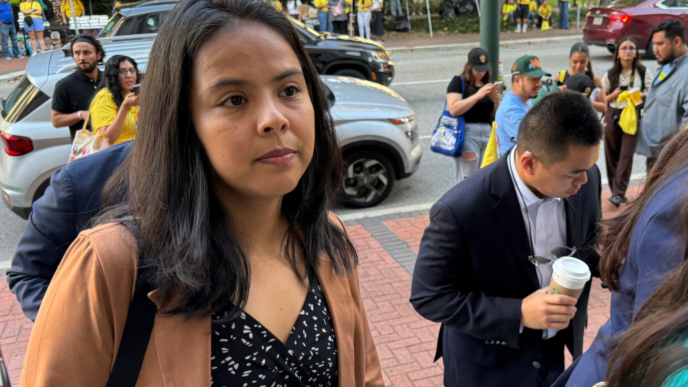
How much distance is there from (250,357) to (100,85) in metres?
4.78

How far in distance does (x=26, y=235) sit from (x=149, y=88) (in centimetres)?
113

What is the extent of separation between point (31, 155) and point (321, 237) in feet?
17.0

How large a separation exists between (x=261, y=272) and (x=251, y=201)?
8.2 inches

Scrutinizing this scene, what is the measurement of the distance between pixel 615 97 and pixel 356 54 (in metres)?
5.42

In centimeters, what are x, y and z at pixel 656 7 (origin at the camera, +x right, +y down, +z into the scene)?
(858, -512, 1561)

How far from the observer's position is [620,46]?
269 inches

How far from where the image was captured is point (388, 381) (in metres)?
3.95

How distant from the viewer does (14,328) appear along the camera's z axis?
14.9 feet

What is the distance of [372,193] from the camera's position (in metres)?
7.03

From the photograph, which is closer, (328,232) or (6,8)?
(328,232)

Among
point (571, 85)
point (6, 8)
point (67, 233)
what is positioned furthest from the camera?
point (6, 8)

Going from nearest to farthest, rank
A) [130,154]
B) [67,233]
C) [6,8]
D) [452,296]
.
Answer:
[130,154] → [67,233] → [452,296] → [6,8]

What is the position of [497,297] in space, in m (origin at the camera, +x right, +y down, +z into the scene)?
(0.69, 0.47, 2.56)

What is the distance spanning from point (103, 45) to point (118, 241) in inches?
315

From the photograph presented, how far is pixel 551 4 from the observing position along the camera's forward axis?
28234 millimetres

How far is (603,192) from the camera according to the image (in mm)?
7324

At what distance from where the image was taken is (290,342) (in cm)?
153

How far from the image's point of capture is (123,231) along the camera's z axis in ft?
4.51

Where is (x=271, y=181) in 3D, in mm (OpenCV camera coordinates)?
(-185, -31, 1438)

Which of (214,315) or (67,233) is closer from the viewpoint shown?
(214,315)

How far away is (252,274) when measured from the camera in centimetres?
160

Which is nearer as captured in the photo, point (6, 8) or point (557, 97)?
point (557, 97)
